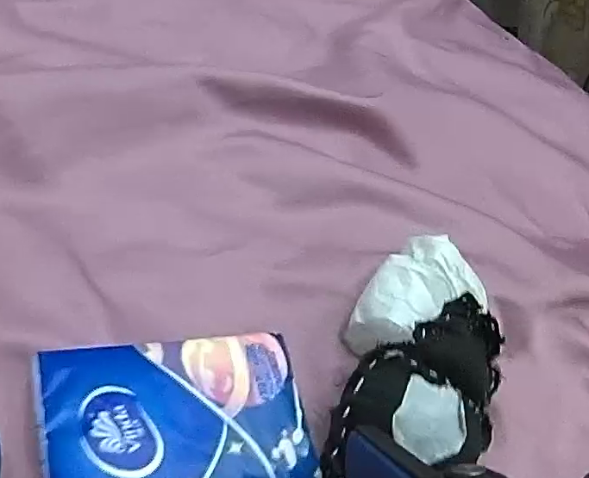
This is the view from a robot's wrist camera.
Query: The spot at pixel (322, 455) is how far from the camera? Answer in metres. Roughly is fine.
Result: I'd estimate 0.18 metres.
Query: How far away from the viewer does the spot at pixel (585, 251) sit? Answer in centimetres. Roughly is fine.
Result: 31 centimetres or so.
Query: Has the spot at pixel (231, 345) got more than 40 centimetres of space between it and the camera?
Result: nope
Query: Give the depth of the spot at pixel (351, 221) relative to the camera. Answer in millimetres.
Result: I'd say 251 millimetres.
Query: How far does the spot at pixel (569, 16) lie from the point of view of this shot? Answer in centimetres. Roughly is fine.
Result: Estimated at 71 centimetres.
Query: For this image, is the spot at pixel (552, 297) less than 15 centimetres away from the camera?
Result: nope
